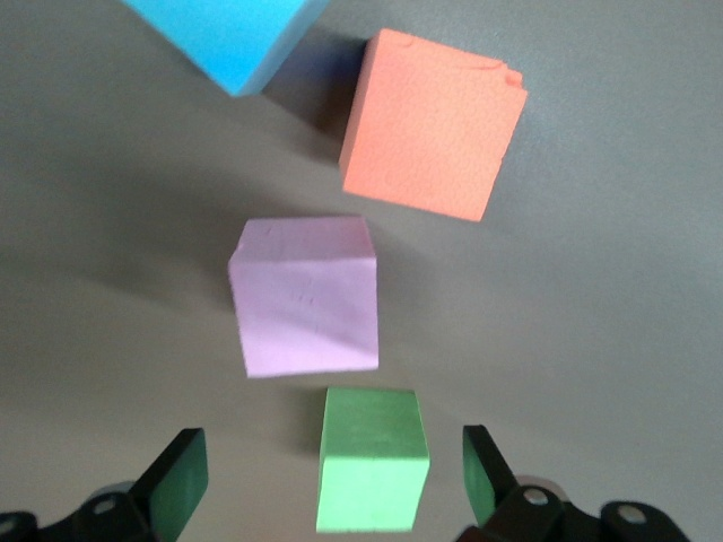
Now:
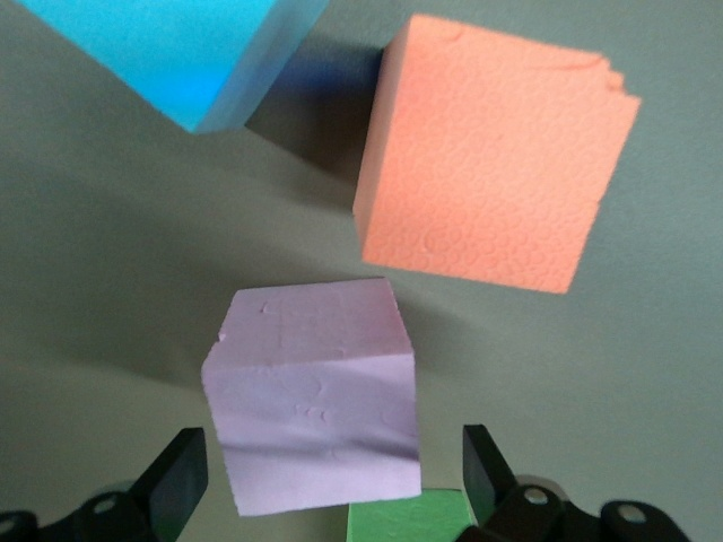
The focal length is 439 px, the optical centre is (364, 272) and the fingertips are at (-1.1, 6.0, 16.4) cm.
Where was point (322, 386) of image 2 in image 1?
[312, 280]
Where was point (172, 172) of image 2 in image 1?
[205, 125]
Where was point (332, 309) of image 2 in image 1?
[320, 232]
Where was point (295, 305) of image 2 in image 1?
[292, 229]
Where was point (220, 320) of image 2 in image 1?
[237, 237]
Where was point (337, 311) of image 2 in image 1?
[323, 233]
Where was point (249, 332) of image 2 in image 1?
[260, 244]
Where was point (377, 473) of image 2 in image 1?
[347, 347]
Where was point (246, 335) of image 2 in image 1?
[258, 245]
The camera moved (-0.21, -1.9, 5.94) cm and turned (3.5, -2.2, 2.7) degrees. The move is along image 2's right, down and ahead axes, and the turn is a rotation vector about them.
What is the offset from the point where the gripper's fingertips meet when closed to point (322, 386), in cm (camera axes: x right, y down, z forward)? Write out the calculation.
Match in image 1: (312, 280)
Lens distortion: small
With the camera's turn undone = (312, 280) rotated by (-3.5, 2.2, -2.7) degrees = (330, 309)
Parallax in y = 309 - 386 = -77 px
Pixels from centre = 309 - 272 = 37 px
Depth = (focal length * move down - pixels from centre * move ahead) / parallax = (439 * (-1.9) - 37 * 5.94) / (-77) = (-834.1 - 219.78) / (-77) = -1053.88 / (-77) = 13.7 cm
Right of the camera = (x - centre x) * depth / focal length = (322 - 364) * 13.7 / 439 = -1.3 cm
Down from the camera = (y - centre y) * depth / focal length = (386 - 272) * 13.7 / 439 = 3.6 cm
From the fingertips = (right, down, depth) - fingertips = (-1.3, 3.6, 13.7) - (-1.1, 6.0, 16.4) = (-0.2, -2.4, -2.7) cm
Would closing now pinch that exact spot? no
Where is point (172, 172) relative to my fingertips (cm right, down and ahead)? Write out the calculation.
Match in image 1: (205, 125)
Lens distortion: small
With the camera's turn undone = (205, 125) rotated by (-3.5, 2.2, -2.7) degrees = (221, 163)
Parallax in x = 221 - 172 = 49 px
Pixels from centre = 221 - 364 = -143 px
Depth = (focal length * move right - pixels from centre * move ahead) / parallax = (439 * (-0.21) - (-143) * 5.94) / 49 = (-92.19 - (-849.42)) / 49 = 757.23 / 49 = 15.5 cm
Right of the camera = (x - centre x) * depth / focal length = (172 - 364) * 15.5 / 439 = -6.8 cm
Down from the camera = (y - centre y) * depth / focal length = (172 - 272) * 15.5 / 439 = -3.5 cm
From the fingertips = (right, down, depth) - fingertips = (-6.8, -3.5, 15.5) - (-1.1, 6.0, 16.4) = (-5.7, -9.5, -0.9) cm
Would closing now pinch that exact spot? no
